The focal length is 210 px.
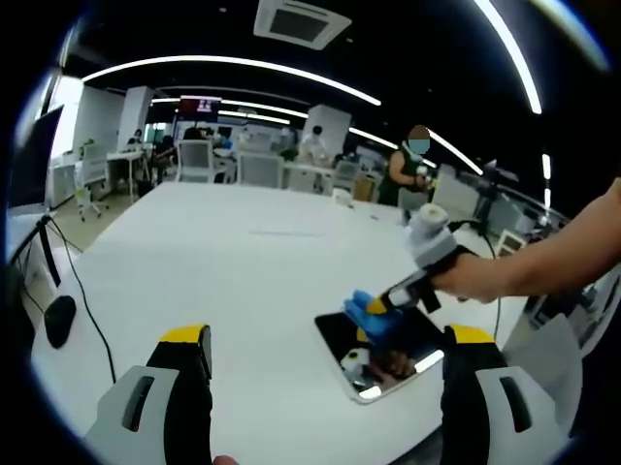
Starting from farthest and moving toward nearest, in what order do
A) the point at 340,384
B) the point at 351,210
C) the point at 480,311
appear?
1. the point at 351,210
2. the point at 480,311
3. the point at 340,384

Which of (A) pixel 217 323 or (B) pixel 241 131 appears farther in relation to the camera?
(B) pixel 241 131

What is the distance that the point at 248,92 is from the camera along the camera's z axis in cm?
414.7

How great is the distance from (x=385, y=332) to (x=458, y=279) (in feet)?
0.482

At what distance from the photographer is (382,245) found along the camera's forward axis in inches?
27.59

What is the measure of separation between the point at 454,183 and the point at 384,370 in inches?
55.27

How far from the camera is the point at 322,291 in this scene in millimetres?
390

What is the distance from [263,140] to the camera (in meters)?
5.148

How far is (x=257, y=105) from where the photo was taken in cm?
466.2

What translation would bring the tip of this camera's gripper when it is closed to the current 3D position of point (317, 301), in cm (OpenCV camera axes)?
(-0.6, 6.6, 23.4)

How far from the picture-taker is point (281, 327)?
0.282 m

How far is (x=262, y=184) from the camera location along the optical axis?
6.041ft

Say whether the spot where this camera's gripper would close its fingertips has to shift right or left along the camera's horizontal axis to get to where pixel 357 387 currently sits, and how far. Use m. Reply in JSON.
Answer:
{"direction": "right", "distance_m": 0.046}

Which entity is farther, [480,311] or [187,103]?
[187,103]

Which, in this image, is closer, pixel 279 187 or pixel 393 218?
pixel 393 218

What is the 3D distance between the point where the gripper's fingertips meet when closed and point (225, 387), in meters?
0.166

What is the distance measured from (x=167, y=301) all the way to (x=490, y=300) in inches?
19.01

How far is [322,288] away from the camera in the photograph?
40.0 centimetres

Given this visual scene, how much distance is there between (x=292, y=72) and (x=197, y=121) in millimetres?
1962

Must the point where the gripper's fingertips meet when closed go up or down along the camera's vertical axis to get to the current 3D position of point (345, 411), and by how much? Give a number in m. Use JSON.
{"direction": "down", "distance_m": 0.151}

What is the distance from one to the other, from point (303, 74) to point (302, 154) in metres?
1.608

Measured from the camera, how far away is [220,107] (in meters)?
2.125

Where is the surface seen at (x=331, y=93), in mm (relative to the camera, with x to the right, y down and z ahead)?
(227, -3795, 4500)

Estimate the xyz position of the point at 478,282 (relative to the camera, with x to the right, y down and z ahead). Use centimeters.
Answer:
(20.9, 6.1, 21.3)

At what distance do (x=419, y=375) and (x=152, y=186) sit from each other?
438.3cm

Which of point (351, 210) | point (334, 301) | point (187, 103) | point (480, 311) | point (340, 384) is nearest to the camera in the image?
point (340, 384)

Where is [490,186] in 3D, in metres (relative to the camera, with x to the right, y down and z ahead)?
(1.929, -0.580, 1.737)
